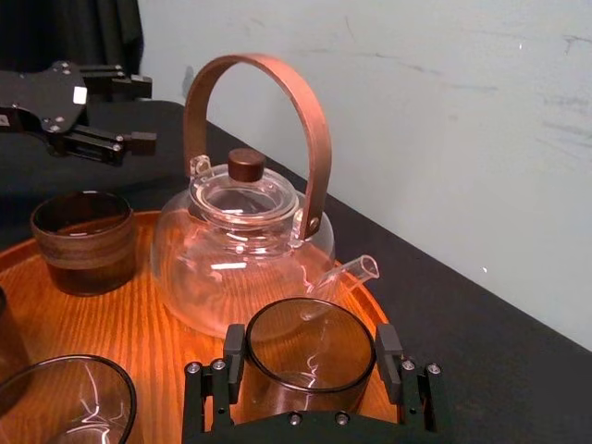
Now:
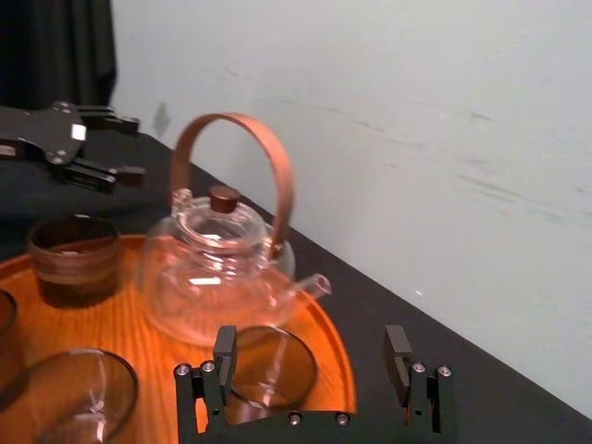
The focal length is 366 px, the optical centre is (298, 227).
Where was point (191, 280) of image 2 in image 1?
[211, 264]
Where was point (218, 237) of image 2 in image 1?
[241, 211]
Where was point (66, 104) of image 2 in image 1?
[66, 64]
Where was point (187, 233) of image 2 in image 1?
[203, 208]
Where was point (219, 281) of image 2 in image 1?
[244, 264]
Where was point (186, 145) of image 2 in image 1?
[201, 101]
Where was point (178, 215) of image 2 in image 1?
[194, 186]
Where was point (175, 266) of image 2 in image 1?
[193, 247]
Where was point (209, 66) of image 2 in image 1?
[234, 17]
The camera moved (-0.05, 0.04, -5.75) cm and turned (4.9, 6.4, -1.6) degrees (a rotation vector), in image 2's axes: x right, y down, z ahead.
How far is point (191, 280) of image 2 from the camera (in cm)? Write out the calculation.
Match in image 1: (211, 264)
Lens distortion: small
Without the rotation = (211, 264) rotated by (-4.9, -6.4, 1.6) degrees = (164, 295)
Shift in x = 164 - 191 = -27 px
Pixels from centre = 164 - 298 = -134 px
Depth = (focal length * move right - pixels from centre * move ahead) / shift = (366 * (-0.05) - (-134) * (-5.75)) / (-27) = (-18.3 - 770.5) / (-27) = -788.8 / (-27) = 29.2 cm
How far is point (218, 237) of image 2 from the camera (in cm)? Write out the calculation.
Match in image 1: (241, 211)
Lens distortion: small
Without the rotation = (241, 211) rotated by (-4.9, -6.4, 1.6) degrees = (198, 240)
Shift in x = 198 - 218 = -20 px
Pixels from centre = 198 - 298 = -100 px
Depth = (focal length * move right - pixels from centre * move ahead) / shift = (366 * (-0.05) - (-100) * (-5.75)) / (-20) = (-18.3 - 575) / (-20) = -593.3 / (-20) = 29.7 cm
